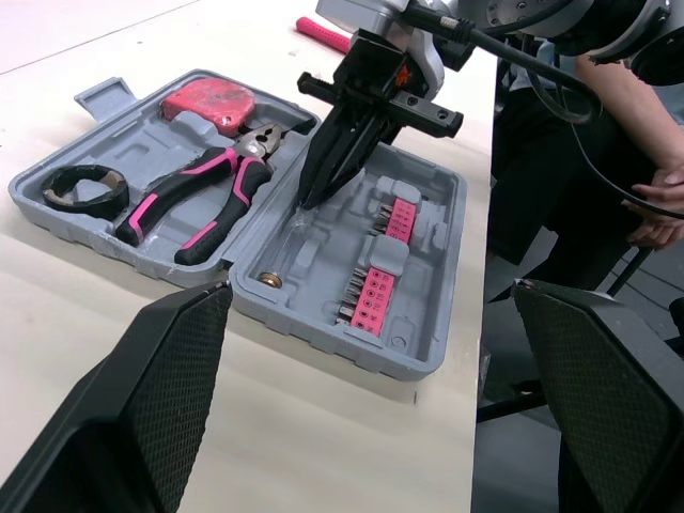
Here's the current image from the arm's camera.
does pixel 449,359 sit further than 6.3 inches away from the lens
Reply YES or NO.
YES
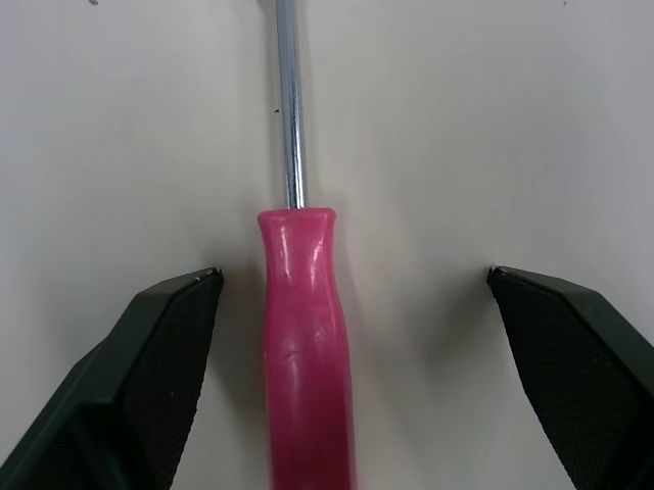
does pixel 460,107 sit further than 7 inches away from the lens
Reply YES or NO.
NO
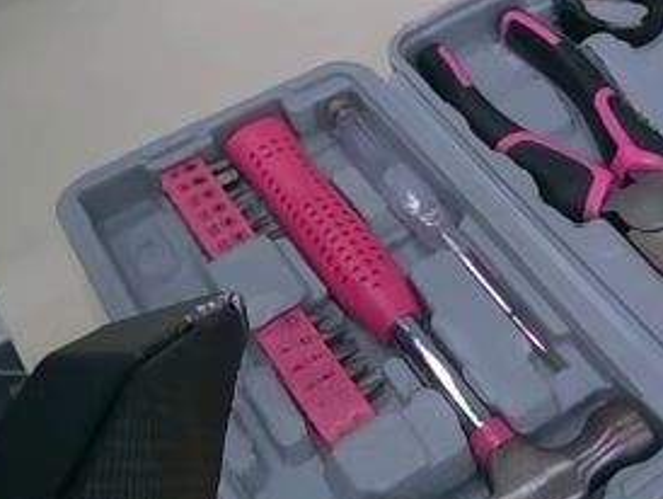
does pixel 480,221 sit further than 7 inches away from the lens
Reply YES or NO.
YES
